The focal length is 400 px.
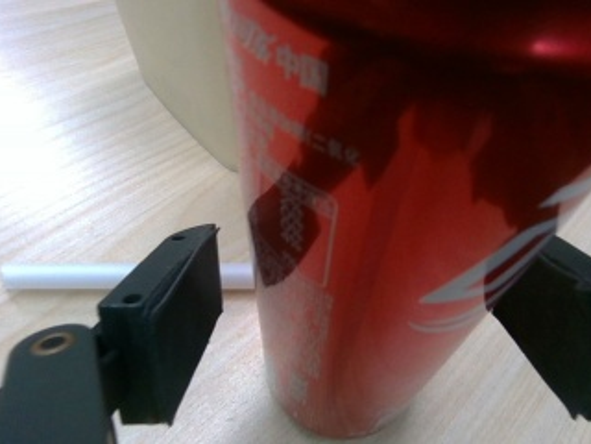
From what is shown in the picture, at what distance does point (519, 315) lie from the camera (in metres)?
0.082

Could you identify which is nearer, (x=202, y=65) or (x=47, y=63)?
(x=202, y=65)

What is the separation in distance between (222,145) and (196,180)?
0.076 ft

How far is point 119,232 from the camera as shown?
19.5cm

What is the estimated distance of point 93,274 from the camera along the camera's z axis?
0.172 metres

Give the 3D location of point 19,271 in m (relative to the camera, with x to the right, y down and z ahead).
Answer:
(-0.111, 0.020, 0.170)

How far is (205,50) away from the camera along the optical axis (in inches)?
6.65

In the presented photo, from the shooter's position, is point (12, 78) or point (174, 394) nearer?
point (174, 394)

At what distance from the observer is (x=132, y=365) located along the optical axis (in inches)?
2.72

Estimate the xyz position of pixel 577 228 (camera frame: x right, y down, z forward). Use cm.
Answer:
(14.8, 0.3, 19.8)

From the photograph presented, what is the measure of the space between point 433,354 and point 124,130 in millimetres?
219

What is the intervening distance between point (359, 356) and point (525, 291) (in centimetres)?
3.7

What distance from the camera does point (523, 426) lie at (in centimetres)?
13.9

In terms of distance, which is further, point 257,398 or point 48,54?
point 48,54

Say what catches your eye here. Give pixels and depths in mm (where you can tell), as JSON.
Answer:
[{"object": "straw", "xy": [58, 274], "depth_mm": 171}, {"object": "can", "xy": [399, 230]}]

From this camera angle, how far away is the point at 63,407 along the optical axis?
0.051 m

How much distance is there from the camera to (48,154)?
0.227m

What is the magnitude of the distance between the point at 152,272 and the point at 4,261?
0.146 meters
